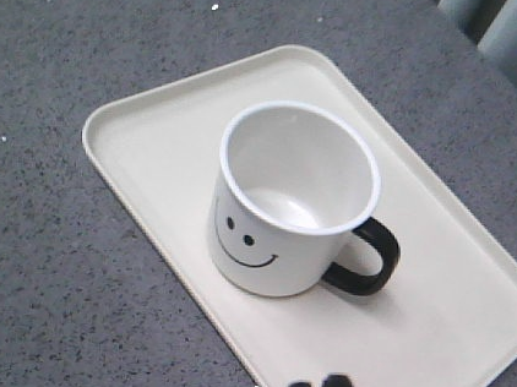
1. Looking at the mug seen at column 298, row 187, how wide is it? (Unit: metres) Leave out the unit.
0.093
